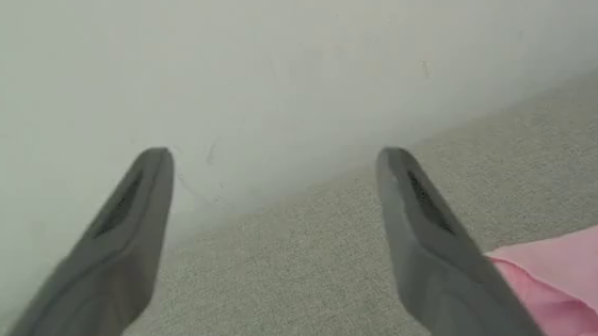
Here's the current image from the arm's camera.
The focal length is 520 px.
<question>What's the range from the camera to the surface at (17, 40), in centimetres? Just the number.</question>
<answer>41.1</answer>
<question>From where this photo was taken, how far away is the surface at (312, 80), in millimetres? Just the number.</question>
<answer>493</answer>
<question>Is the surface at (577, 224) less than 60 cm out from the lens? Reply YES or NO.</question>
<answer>YES.</answer>
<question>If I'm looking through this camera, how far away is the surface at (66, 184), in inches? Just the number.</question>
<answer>19.6</answer>
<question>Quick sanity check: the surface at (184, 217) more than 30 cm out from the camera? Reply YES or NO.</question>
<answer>YES.</answer>
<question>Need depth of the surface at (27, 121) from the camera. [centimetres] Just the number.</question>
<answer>45.4</answer>
